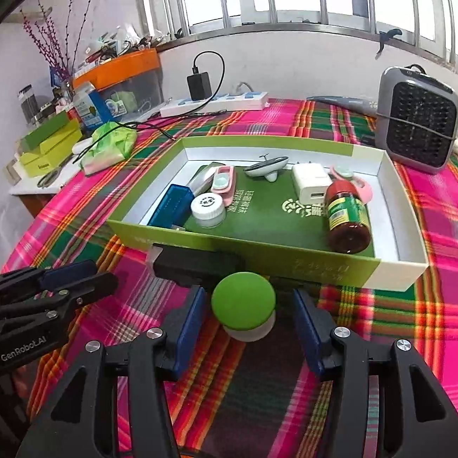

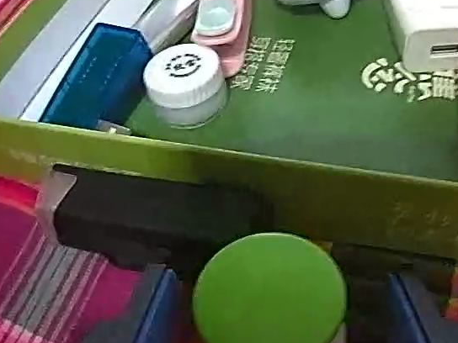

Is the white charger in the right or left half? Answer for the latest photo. right
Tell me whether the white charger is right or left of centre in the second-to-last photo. right
